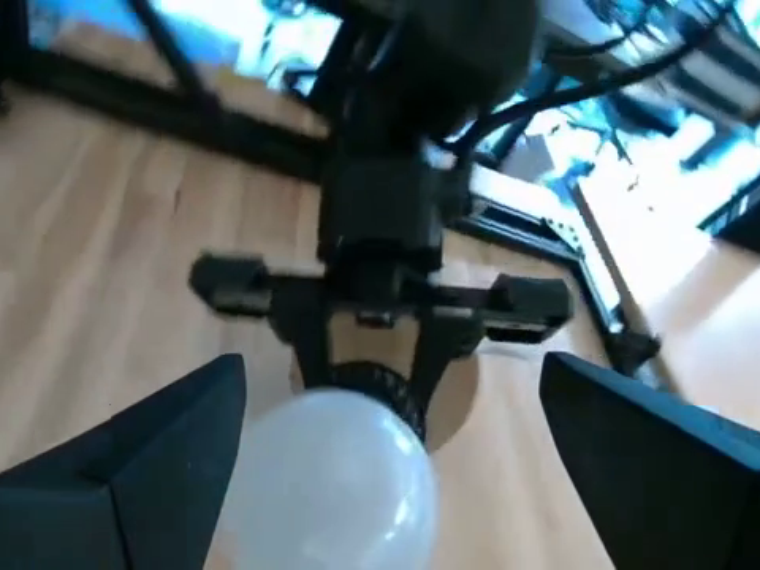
sideways + vertical offset from gripper axis to the round bulb
(in metres)
0.015 to the left, 0.038 down
How far away from the viewer does the round bulb sit (metres)? Digits only.
0.123
